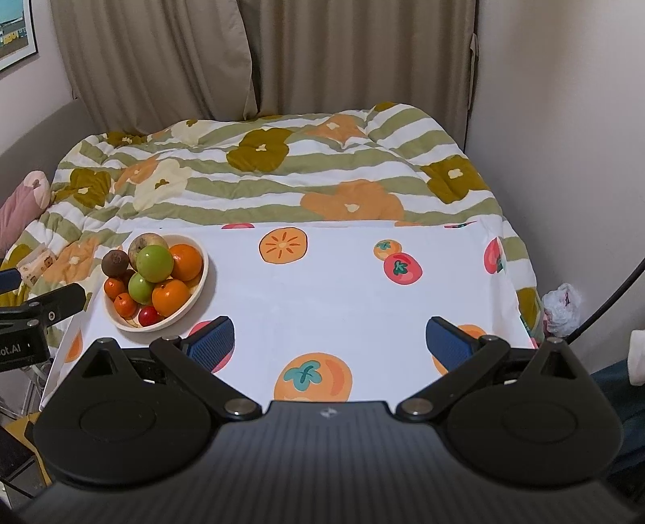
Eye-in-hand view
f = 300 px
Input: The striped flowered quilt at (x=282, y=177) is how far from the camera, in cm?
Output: 96.2
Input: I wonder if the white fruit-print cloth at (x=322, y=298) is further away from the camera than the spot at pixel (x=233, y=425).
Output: yes
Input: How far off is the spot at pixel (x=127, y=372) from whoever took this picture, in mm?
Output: 62
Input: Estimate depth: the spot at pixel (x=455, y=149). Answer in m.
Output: 0.998
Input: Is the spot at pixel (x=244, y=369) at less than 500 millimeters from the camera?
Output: yes
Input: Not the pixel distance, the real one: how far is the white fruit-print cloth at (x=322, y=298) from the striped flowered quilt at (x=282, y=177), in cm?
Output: 63.4
